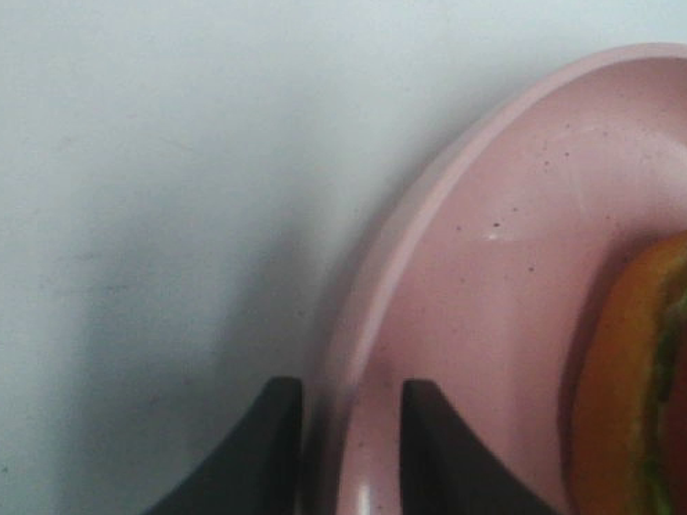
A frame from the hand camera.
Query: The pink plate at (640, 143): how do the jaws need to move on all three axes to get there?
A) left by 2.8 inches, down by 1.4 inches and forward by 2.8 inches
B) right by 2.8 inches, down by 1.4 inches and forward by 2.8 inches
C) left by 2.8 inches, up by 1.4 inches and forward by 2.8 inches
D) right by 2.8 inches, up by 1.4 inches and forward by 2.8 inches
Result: D) right by 2.8 inches, up by 1.4 inches and forward by 2.8 inches
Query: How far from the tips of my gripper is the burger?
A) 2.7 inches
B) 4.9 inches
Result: A) 2.7 inches
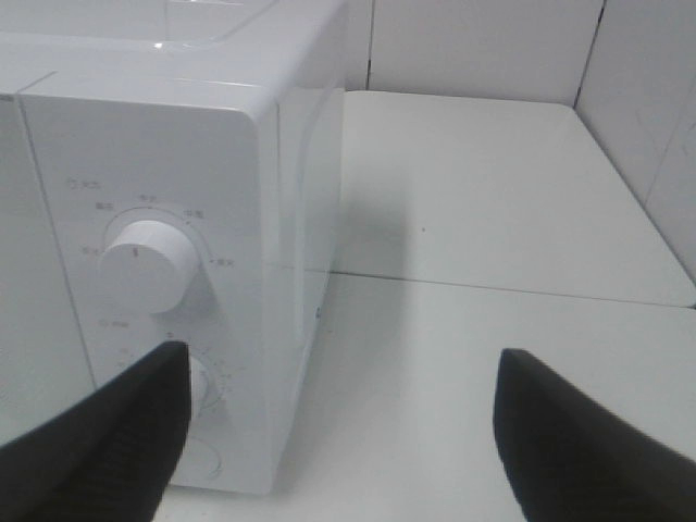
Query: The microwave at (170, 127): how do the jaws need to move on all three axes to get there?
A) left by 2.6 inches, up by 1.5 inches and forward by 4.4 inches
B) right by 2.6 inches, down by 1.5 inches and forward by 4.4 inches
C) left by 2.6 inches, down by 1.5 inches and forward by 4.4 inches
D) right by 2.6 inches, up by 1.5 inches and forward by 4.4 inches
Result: A) left by 2.6 inches, up by 1.5 inches and forward by 4.4 inches
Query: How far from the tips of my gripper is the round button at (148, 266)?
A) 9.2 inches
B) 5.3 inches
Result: B) 5.3 inches
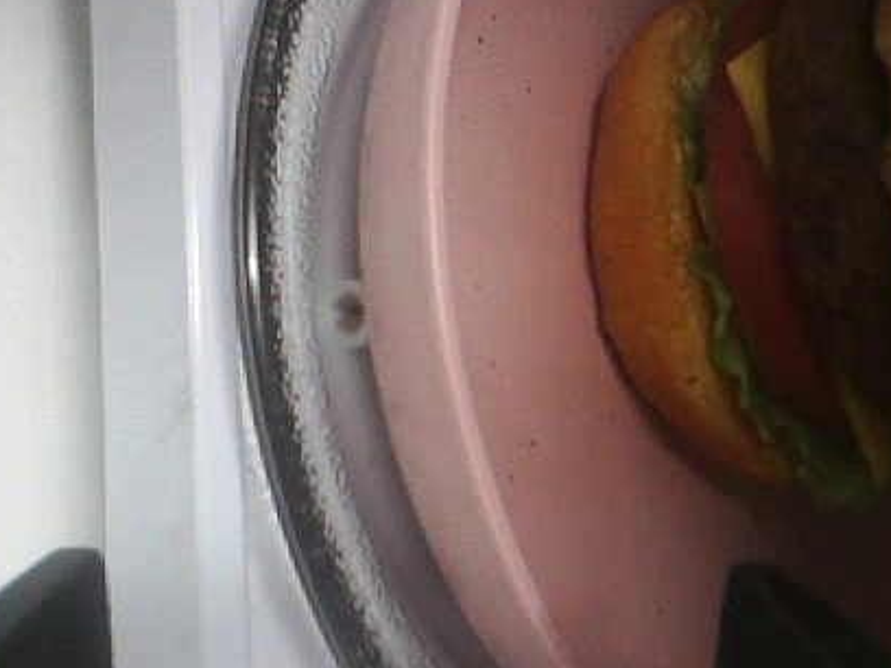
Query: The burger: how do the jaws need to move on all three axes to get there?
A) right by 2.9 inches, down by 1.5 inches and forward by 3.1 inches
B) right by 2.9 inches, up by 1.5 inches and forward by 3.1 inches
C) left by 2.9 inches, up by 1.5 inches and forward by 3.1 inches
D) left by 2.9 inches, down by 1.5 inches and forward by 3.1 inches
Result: B) right by 2.9 inches, up by 1.5 inches and forward by 3.1 inches
